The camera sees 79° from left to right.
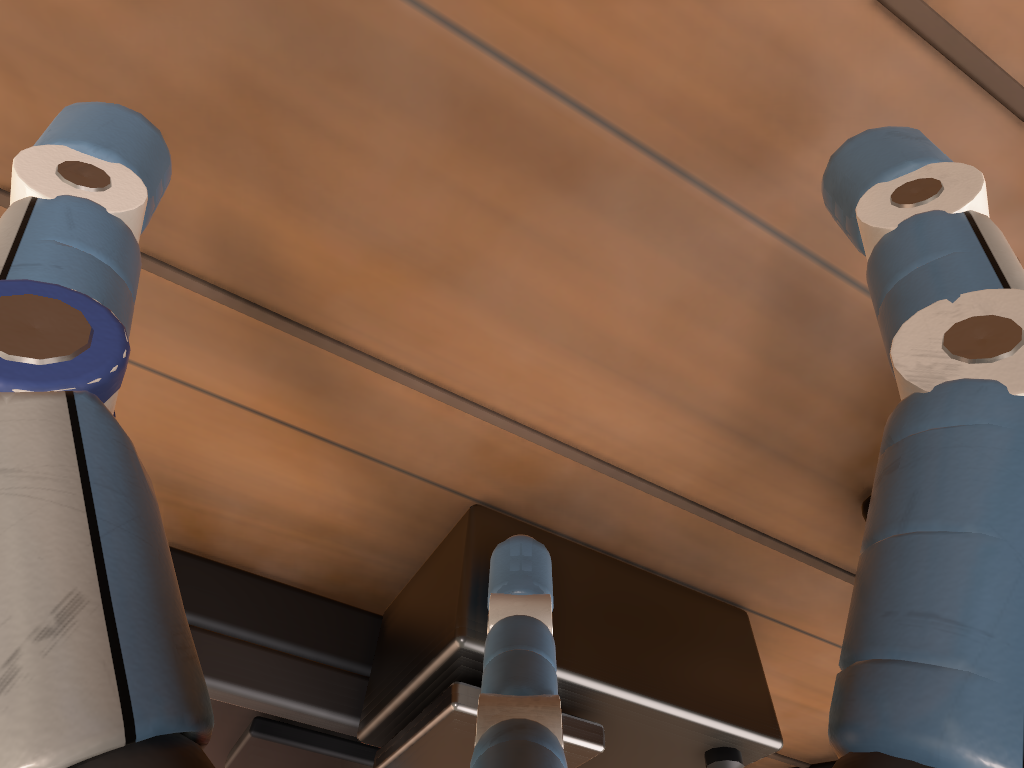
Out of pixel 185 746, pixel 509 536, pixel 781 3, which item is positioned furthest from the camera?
pixel 509 536

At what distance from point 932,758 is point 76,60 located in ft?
0.56

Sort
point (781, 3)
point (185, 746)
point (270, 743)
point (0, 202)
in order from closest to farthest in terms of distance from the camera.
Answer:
1. point (185, 746)
2. point (781, 3)
3. point (0, 202)
4. point (270, 743)

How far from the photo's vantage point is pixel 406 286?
0.15 m

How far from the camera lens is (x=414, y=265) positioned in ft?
0.50

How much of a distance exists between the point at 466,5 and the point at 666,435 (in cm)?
12.2

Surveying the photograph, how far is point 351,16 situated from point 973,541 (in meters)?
0.13

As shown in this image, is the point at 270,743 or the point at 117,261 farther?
the point at 270,743

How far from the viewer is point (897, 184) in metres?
0.10

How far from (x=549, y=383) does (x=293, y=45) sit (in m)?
0.10

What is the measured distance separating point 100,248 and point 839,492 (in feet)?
0.66

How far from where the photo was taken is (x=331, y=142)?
0.13 meters

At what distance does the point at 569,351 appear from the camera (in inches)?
6.51

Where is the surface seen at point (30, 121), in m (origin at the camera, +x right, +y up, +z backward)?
(-0.104, 0.057, -0.133)

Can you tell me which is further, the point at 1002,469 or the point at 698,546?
the point at 698,546

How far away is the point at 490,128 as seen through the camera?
0.428 feet

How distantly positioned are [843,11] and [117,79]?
0.471ft

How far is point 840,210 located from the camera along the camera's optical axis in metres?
0.11

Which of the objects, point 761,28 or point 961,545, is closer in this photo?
point 961,545

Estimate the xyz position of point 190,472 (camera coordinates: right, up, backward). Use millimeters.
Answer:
(-105, -29, -202)

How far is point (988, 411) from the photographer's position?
0.200 feet

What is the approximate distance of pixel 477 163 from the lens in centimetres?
13.5

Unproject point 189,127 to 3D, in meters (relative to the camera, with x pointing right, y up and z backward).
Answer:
(-0.069, 0.055, -0.133)
